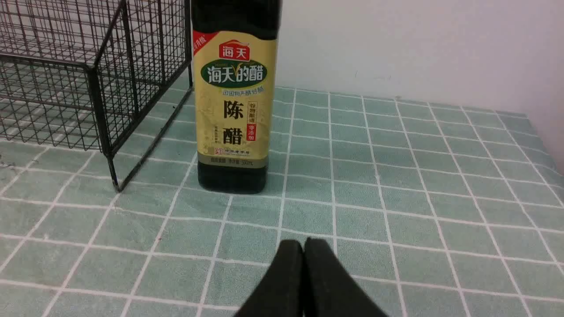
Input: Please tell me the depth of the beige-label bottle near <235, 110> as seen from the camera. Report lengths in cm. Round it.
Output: 32 cm.
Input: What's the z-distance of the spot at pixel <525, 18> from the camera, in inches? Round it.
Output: 20 in.
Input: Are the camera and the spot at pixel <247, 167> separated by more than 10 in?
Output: Yep.
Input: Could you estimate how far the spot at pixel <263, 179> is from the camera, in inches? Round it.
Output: 15 in.
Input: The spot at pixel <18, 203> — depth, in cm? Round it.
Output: 34 cm.
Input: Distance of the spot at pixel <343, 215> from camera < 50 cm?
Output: Yep.
